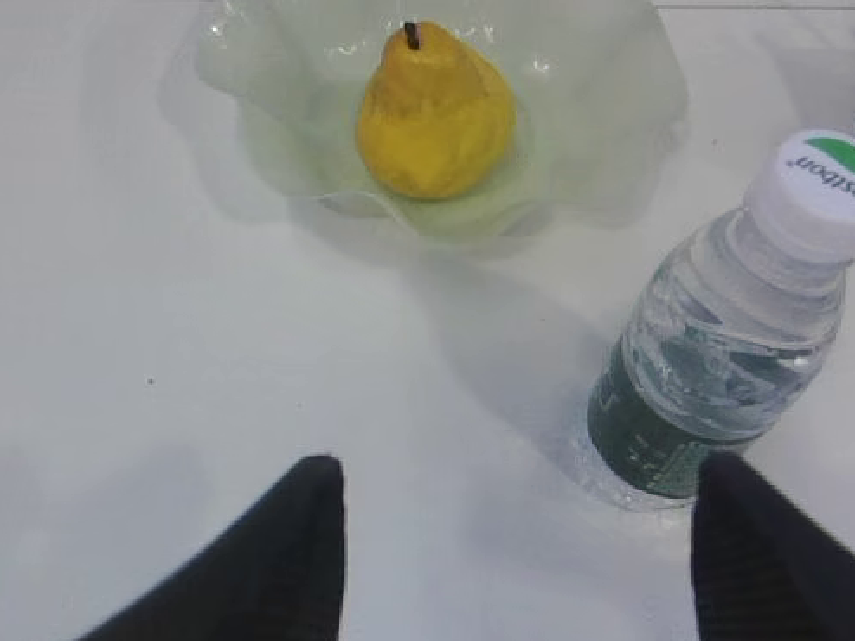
Is the x-value of the bottle at (732, 326) larger than that of the yellow pear in the image?
(A) yes
(B) no
A
If I want a cropped picture showing the yellow pear without the bottle at (732, 326), should I cut from the right or left side?
(A) right
(B) left
A
Rebuilding this photo as paper cutout layers, should the yellow pear be placed behind the bottle at (732, 326)?
(A) yes
(B) no
A
If you cropped rows off the bottom of the photo one at a time, which of the yellow pear or the bottle at (732, 326) would disappear first?
(A) the yellow pear
(B) the bottle
B
